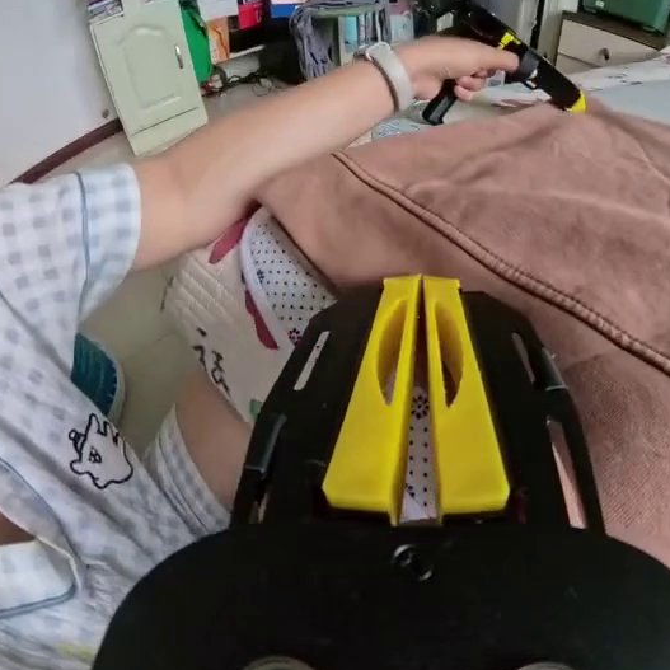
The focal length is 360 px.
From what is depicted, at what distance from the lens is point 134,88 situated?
133.6cm

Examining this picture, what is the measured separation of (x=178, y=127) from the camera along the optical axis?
5.266 ft

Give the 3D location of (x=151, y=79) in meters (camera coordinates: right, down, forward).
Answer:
(-0.942, -1.134, 1.353)

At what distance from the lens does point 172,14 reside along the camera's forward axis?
1.170 m

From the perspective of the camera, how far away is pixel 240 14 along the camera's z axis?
1.524 meters

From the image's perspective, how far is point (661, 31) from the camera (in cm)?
84.0

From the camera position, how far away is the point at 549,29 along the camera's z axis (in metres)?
1.211

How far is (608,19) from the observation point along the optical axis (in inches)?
38.99

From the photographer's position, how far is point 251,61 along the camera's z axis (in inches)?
75.24

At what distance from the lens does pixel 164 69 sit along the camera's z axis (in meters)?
1.349

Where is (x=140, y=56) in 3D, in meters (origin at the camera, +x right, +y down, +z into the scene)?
(-0.979, -1.192, 1.244)

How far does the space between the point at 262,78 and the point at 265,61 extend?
0.389 feet

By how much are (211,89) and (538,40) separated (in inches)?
77.83

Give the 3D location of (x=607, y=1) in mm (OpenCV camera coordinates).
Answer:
(1279, -1682, 936)

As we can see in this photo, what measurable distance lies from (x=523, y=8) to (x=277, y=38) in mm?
1395
